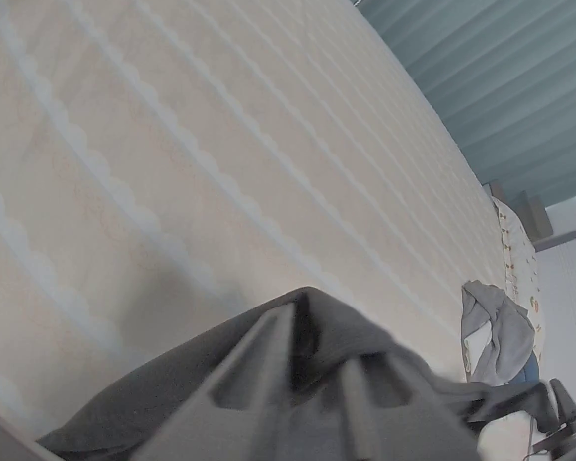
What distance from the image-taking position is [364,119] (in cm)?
43.3

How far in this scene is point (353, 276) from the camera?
29.7cm

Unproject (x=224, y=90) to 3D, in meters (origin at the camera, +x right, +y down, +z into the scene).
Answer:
(-0.073, -0.151, 0.252)

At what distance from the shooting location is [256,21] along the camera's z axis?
322mm

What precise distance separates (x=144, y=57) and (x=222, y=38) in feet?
0.390

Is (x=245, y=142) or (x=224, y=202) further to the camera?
(x=245, y=142)

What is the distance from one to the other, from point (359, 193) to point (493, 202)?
3.940 ft

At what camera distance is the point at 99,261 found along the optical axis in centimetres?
15.5

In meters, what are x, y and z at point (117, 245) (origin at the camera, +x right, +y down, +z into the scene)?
(-0.118, 0.014, 0.165)

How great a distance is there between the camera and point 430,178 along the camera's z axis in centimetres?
56.2

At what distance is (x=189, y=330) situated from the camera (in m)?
0.180

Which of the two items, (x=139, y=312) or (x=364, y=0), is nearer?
(x=139, y=312)

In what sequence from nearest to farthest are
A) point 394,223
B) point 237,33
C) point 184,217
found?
point 184,217 → point 237,33 → point 394,223

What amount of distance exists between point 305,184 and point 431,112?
0.871 meters

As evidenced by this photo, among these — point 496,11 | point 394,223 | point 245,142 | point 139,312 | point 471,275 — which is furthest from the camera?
point 496,11

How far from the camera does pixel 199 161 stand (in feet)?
0.714

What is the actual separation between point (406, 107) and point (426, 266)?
475mm

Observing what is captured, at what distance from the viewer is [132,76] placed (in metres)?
0.190

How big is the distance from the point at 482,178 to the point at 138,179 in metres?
1.720

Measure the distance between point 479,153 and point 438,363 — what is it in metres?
1.336

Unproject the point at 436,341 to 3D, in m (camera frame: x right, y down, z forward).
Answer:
(0.235, 0.191, 0.375)

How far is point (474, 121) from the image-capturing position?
1.063 m

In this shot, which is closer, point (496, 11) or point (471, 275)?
point (471, 275)
